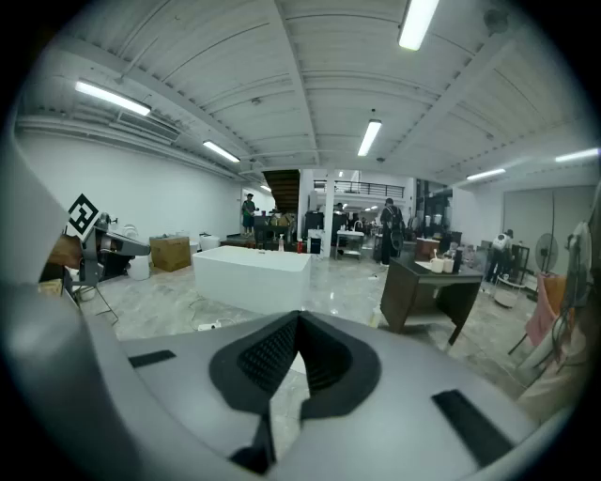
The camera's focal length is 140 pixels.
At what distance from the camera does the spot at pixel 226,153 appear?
Looks like 262.4 centimeters.

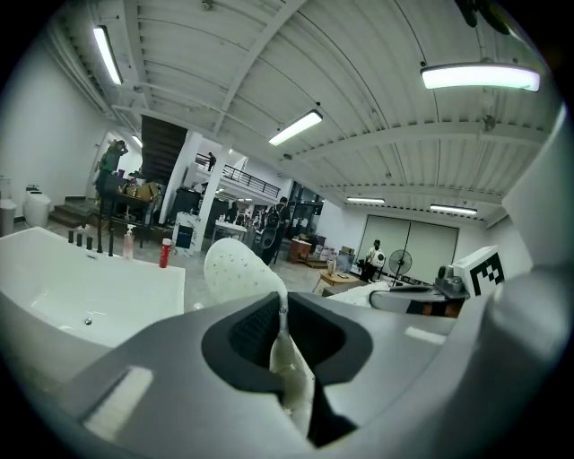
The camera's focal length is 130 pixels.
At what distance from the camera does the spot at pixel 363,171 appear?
Looks like 297.6 centimeters.

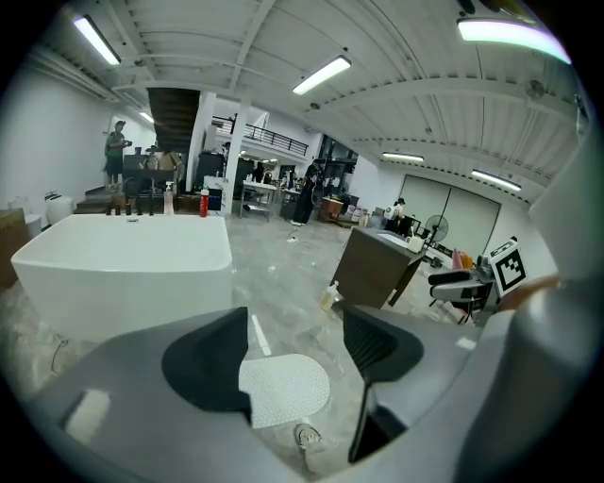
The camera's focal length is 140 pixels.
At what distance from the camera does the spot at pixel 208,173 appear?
Looks like 274.7 centimeters.

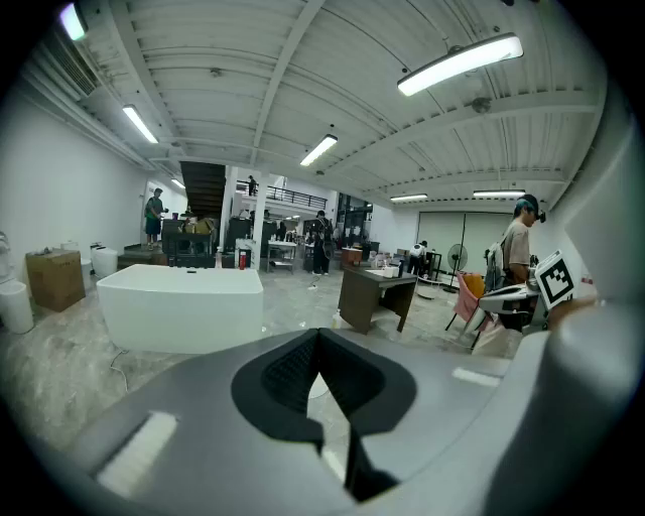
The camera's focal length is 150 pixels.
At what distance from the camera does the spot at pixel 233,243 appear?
Looks like 373.7 centimeters.

